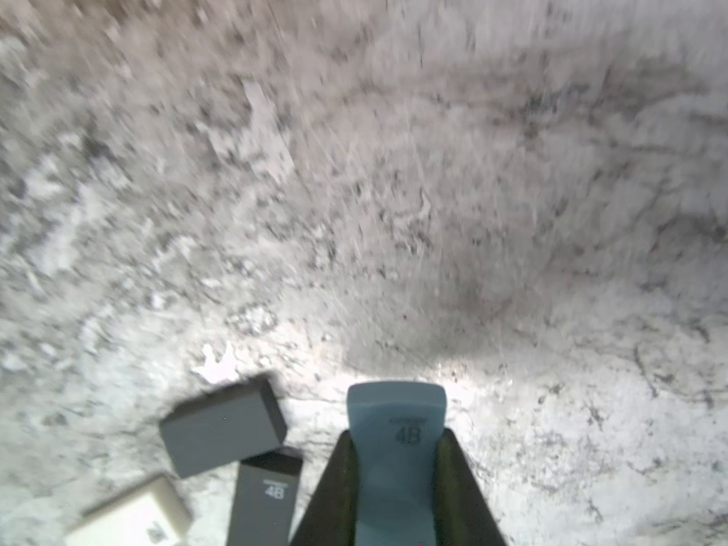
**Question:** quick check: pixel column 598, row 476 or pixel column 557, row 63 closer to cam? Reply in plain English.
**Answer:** Depth-wise, of pixel column 598, row 476 and pixel column 557, row 63, the nearer is pixel column 557, row 63.

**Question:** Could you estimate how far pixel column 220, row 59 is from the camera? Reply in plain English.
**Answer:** Pixel column 220, row 59 sits 0.134 m from the camera.

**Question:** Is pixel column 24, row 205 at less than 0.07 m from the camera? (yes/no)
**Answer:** no

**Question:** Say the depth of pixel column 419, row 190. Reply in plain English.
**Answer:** Pixel column 419, row 190 appears at a camera distance of 0.134 m.

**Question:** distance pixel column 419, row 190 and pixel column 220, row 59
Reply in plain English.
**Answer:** The direct distance between pixel column 419, row 190 and pixel column 220, row 59 works out to 0.087 m.

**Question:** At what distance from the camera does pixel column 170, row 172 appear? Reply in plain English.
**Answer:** The camera sees pixel column 170, row 172 at a depth of 0.144 m.

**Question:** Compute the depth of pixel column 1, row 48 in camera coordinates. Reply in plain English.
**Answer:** From where the picture was taken, pixel column 1, row 48 is about 0.142 m away.

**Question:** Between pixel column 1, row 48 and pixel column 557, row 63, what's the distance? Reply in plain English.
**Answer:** The actual distance between pixel column 1, row 48 and pixel column 557, row 63 is close to 0.209 m.

